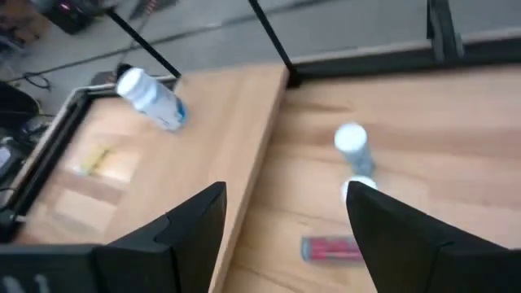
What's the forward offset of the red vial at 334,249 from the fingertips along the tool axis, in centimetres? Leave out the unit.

8.9

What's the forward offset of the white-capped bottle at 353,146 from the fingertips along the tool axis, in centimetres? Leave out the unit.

10.9

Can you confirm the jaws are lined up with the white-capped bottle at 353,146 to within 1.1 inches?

No

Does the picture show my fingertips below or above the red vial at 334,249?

Above

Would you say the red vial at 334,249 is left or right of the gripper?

right

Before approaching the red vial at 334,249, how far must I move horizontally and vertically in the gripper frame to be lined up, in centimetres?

right by 5.0, then down by 10.9

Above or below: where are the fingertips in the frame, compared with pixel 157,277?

Above

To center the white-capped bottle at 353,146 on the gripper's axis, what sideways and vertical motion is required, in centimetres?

right by 6.3, then down by 2.1

